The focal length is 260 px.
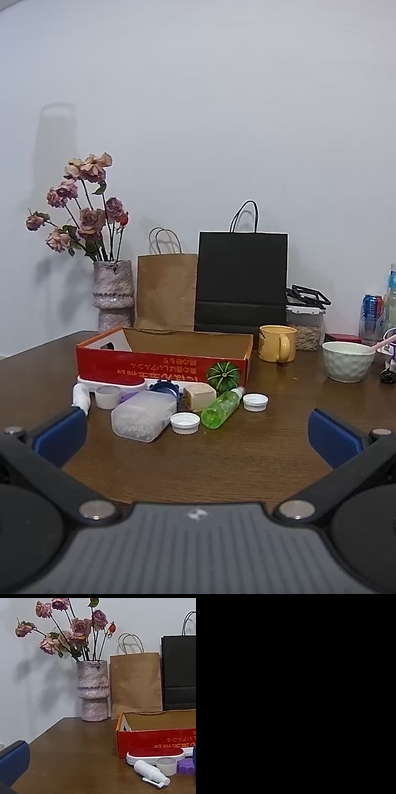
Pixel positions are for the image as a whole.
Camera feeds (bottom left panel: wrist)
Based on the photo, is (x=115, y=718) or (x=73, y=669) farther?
(x=73, y=669)

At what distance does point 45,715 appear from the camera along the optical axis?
1186 mm

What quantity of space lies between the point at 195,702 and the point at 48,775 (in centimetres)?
64.7

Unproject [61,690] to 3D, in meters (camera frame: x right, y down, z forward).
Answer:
(-0.166, -0.025, 1.154)

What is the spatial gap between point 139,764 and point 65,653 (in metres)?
0.737

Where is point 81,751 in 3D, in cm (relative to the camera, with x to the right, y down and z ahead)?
(-4.5, 15.1, 68.4)

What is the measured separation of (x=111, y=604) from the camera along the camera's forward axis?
3.467 feet

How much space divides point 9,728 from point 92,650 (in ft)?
1.883

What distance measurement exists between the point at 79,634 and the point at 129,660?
0.251 meters

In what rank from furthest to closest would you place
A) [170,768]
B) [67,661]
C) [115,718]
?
[67,661], [115,718], [170,768]

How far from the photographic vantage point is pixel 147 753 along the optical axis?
0.565m

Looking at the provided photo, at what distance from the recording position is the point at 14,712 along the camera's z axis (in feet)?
3.980

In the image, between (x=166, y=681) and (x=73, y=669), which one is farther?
(x=73, y=669)

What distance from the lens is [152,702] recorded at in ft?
3.284

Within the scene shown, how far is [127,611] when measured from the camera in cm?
104.9

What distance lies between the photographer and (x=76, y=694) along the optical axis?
114.5cm

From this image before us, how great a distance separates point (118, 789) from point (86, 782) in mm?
72

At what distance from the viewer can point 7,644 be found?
3.839 ft

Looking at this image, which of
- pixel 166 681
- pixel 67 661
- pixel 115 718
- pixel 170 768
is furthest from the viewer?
pixel 67 661

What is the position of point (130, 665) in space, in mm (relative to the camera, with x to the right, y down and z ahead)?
(132, -125, 1033)

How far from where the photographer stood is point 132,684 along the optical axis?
3.371 feet

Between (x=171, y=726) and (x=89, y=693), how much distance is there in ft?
1.140

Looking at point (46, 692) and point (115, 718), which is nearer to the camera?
point (115, 718)
